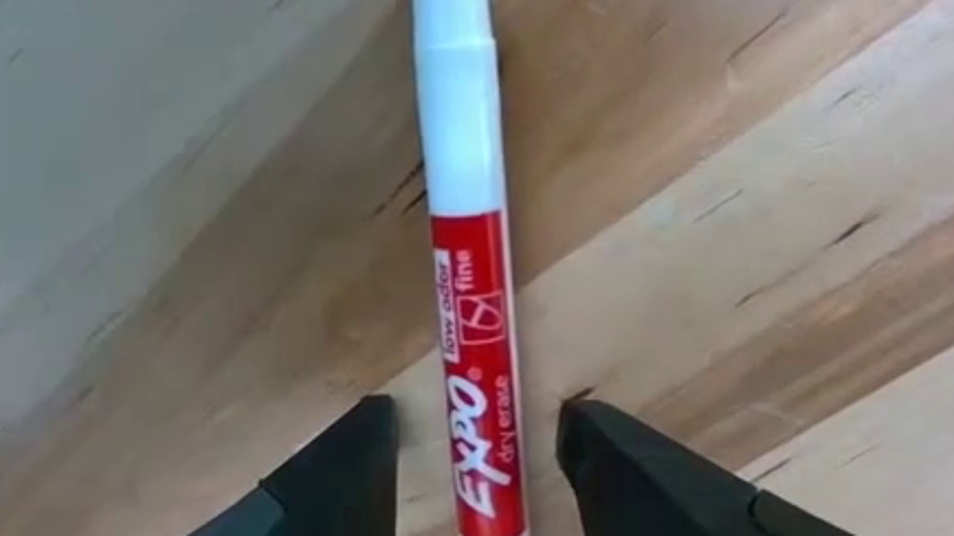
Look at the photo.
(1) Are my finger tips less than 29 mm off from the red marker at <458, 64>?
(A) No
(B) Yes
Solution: A
